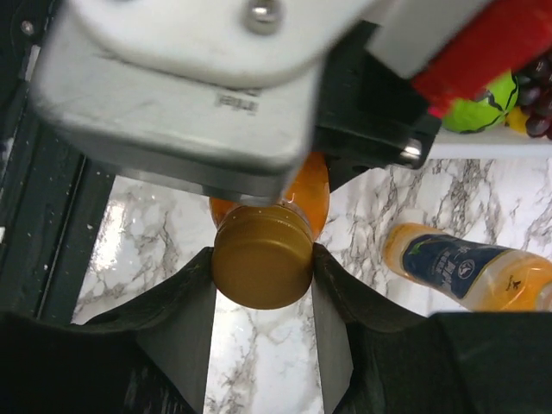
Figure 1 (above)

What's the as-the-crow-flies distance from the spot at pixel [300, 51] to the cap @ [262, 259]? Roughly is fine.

About 3 in.

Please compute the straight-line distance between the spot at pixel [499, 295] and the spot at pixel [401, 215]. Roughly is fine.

About 7 in.

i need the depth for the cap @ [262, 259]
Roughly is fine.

About 5 in.

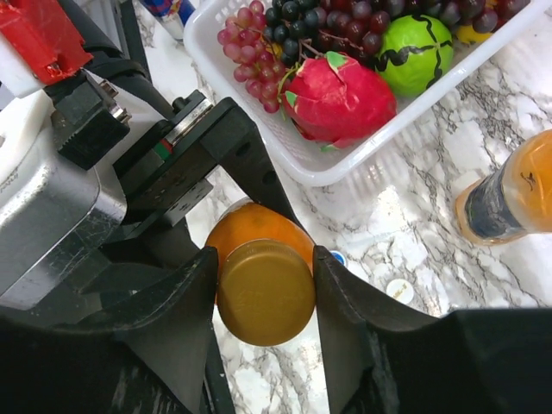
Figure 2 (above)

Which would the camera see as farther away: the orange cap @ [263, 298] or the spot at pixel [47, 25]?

The orange cap @ [263, 298].

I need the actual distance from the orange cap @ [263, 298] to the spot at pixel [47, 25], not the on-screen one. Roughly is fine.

About 4 in.

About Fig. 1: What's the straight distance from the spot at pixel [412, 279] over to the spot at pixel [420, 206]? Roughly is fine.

About 4 in.

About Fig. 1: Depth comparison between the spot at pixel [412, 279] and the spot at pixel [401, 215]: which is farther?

The spot at pixel [401, 215].

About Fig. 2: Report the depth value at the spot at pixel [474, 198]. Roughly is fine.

About 12 in.

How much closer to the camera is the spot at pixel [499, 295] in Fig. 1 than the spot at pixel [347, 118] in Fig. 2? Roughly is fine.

4 in.

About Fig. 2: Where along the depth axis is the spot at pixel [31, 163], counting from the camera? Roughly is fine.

About 3 in.

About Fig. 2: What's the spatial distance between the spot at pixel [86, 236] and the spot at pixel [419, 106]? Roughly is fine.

About 11 in.

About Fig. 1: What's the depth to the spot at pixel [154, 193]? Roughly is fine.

About 14 in.

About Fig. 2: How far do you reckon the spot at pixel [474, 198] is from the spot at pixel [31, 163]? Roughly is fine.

About 13 in.

